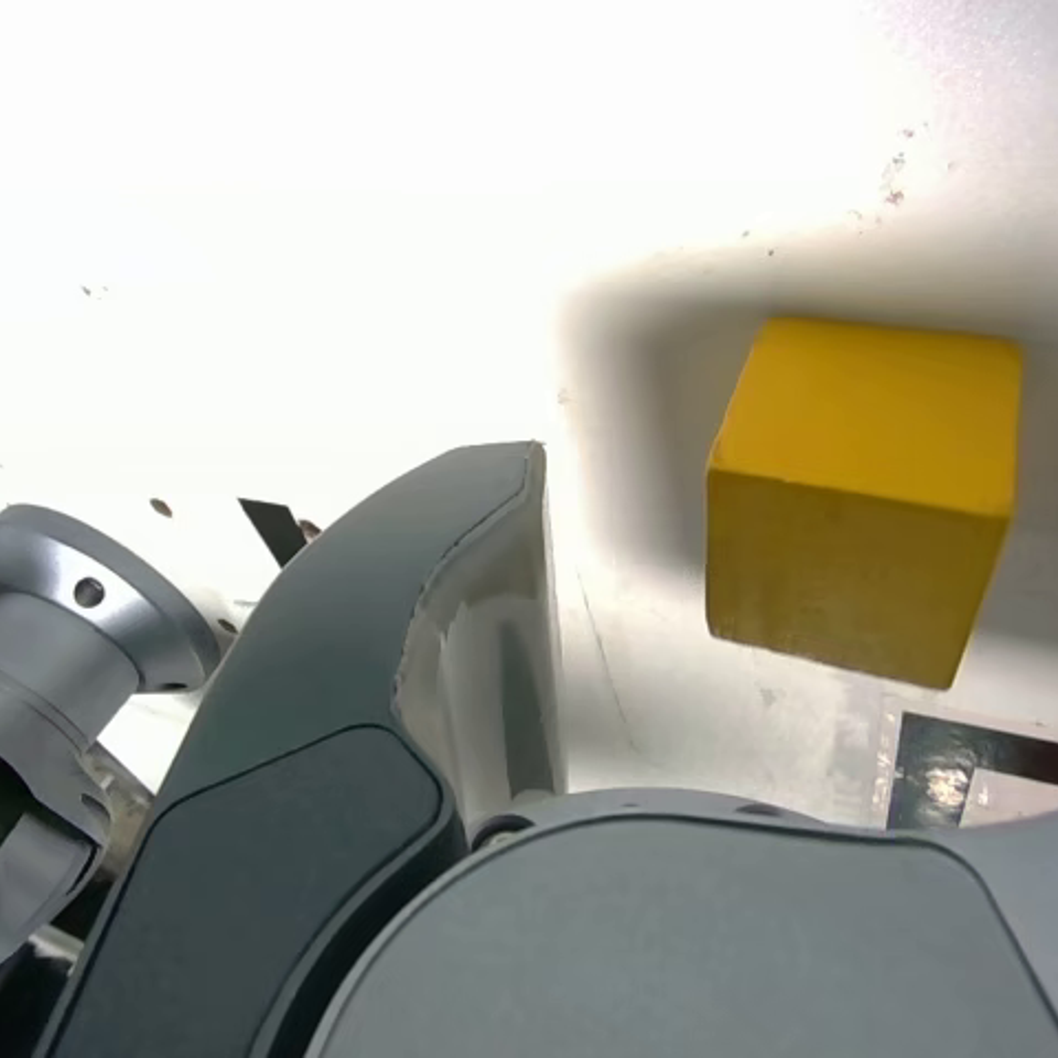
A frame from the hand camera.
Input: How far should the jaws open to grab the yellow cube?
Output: around 3.7 centimeters
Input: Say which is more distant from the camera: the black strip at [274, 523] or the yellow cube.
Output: the black strip
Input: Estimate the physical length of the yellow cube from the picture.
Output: around 5.5 centimeters
